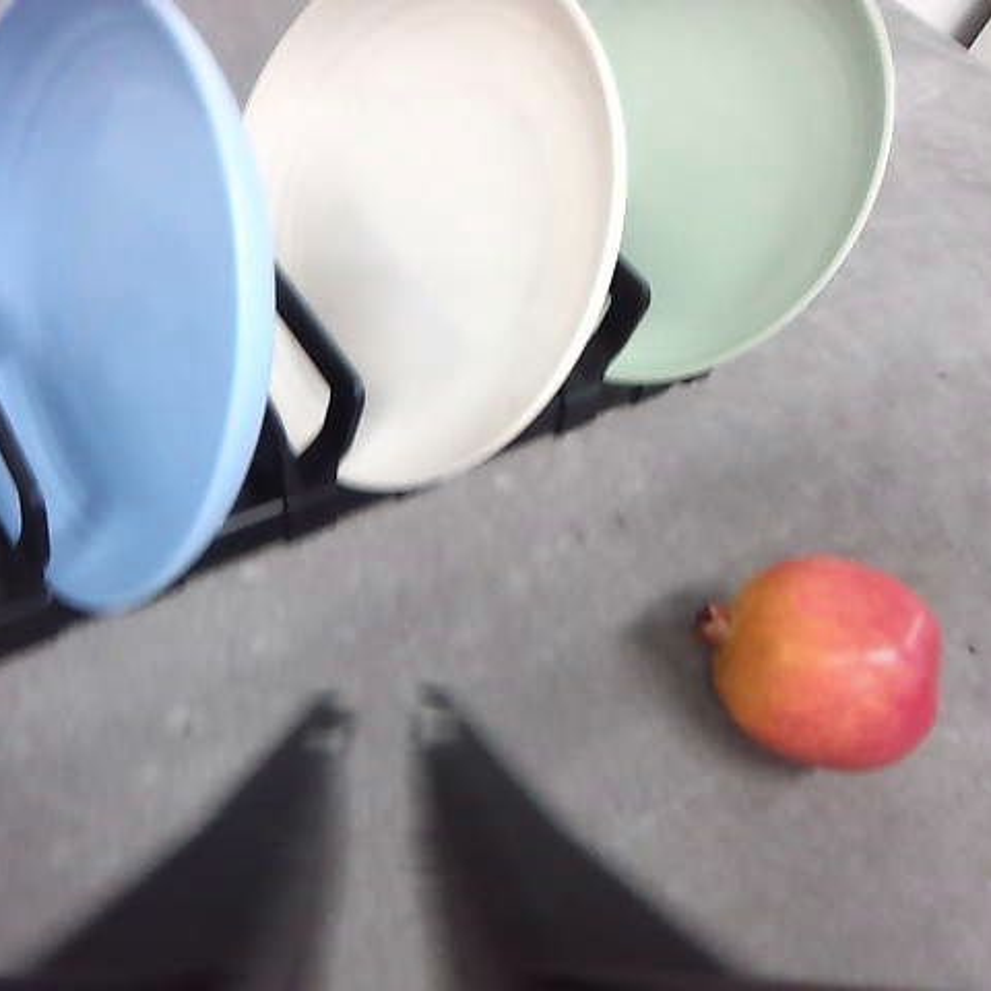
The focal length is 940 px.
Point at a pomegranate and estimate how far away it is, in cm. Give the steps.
Pixel: (830, 661)
Edges: (820, 556), (820, 766)
Span in pixels = 766 − 556 = 210 px
Real span ≈ 7.7 cm
Distance = focal length × real span / span in pixels = 940 × 7.7 / 210 = 34.5 cm
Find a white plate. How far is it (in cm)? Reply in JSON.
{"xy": [438, 230], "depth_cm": 37.8}
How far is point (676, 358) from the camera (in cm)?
43.4
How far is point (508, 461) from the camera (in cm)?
44.7
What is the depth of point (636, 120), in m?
0.458
